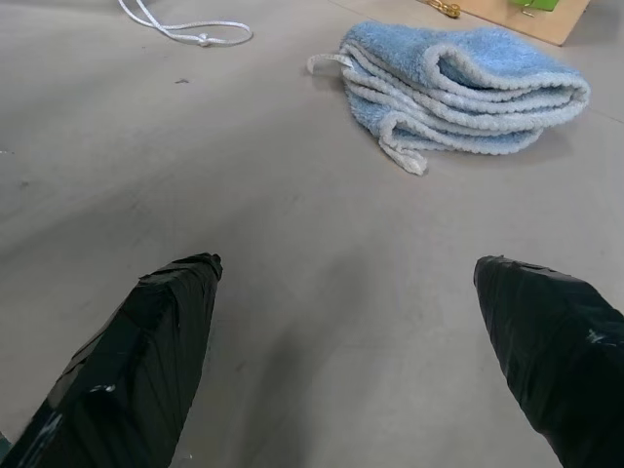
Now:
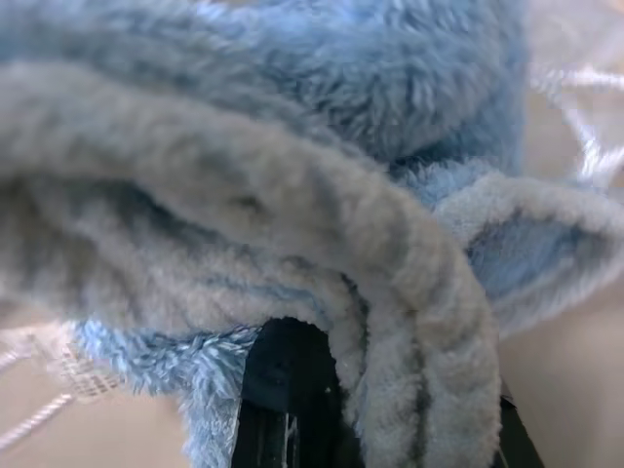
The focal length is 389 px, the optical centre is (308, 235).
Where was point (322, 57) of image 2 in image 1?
out of view
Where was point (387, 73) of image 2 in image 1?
out of view
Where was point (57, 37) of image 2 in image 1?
out of view
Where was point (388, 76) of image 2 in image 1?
out of view
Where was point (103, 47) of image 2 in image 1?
out of view
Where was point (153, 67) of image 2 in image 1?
out of view
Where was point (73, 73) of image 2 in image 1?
out of view
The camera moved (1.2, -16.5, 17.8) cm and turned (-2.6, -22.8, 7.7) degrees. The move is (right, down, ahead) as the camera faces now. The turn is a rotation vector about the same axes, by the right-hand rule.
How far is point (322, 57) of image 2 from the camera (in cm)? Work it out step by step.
Same point in image 1: out of view, so can't triangulate
Depth by eye ≈ 6.2 cm
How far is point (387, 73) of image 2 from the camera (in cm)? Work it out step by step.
Same point in image 1: out of view, so can't triangulate
Depth by eye ≈ 6.1 cm
